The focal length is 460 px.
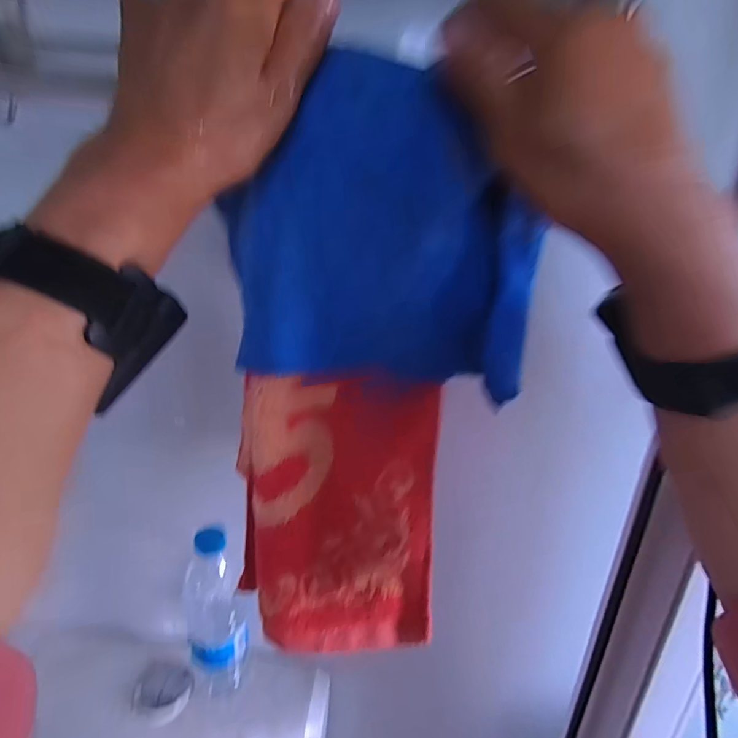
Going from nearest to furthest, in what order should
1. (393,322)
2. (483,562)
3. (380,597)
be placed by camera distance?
(393,322) < (380,597) < (483,562)

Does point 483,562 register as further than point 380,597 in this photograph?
Yes

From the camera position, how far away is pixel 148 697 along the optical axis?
53.4 centimetres

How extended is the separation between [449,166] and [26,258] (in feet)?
0.621

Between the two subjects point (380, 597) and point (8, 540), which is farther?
point (380, 597)

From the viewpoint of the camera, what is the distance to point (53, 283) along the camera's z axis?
0.157 metres

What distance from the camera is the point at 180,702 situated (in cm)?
52.5

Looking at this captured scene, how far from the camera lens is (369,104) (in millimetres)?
229

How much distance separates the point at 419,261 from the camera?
0.253 metres

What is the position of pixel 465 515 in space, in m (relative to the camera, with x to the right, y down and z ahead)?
(0.163, 0.249, 0.774)

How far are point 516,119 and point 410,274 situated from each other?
94 millimetres

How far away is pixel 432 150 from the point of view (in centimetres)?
23.4

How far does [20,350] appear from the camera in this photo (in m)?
0.147

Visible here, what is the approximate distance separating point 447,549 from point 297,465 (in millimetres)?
583

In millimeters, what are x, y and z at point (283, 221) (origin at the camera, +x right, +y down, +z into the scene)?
(-45, -78, 241)

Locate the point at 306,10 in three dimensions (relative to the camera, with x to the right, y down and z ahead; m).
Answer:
(-0.028, -0.160, 0.203)

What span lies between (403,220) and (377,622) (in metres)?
0.279

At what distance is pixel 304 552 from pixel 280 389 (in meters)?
0.122

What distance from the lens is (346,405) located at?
0.307 metres

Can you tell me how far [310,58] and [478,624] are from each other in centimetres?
80.5

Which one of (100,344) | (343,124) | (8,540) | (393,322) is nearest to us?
(8,540)

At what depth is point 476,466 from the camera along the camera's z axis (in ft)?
2.508
